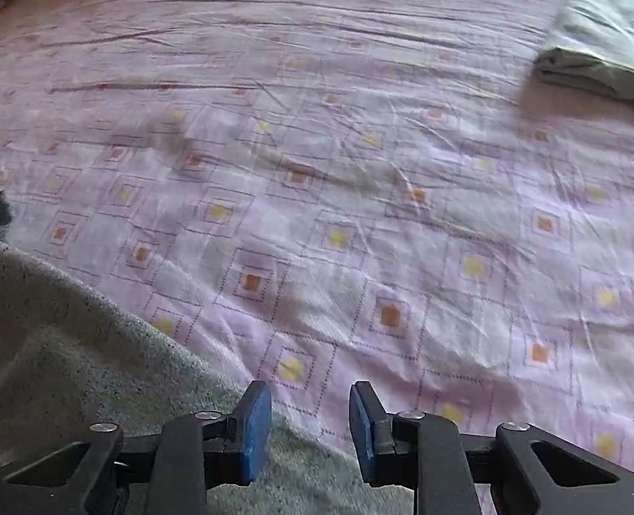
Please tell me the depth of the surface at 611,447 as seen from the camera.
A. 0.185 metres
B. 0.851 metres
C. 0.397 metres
A
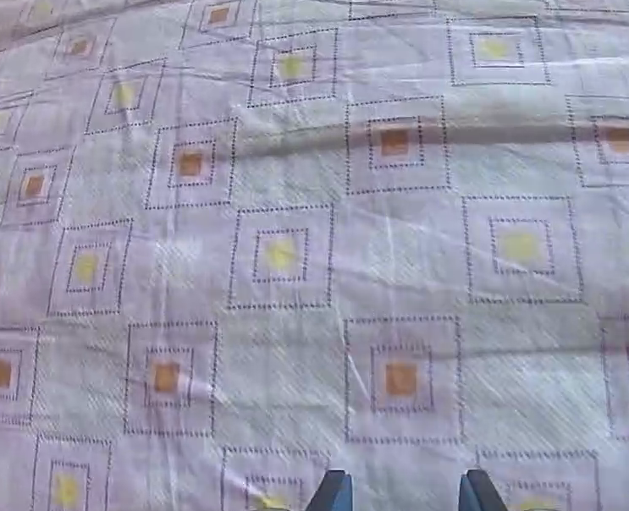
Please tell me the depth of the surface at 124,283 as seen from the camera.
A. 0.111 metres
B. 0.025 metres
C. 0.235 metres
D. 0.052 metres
C
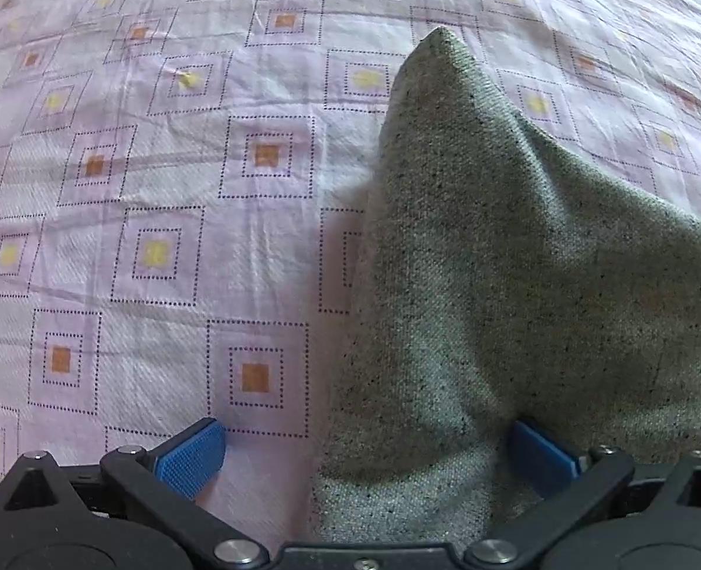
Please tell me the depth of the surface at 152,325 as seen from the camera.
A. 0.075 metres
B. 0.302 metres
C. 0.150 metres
C
